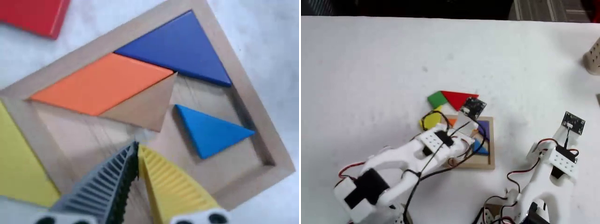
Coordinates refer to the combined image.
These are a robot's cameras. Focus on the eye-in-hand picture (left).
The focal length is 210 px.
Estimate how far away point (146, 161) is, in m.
0.108
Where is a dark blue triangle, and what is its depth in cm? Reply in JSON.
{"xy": [179, 43], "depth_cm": 11.7}
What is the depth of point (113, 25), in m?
0.123
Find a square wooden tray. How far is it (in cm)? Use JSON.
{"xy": [93, 52], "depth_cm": 11.5}
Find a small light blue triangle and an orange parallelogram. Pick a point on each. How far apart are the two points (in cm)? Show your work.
Small light blue triangle: at (210, 131), depth ≈ 12.0 cm
Orange parallelogram: at (100, 83), depth ≈ 11.4 cm
Difference across the image ≈ 6.7 cm
Depth difference = 12.0 − 11.4 = 0.6 cm
Total distance = √(difference across the image² + depth difference²) = √(6.7² + 0.6²) = 6.7 cm
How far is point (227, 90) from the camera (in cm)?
12.8
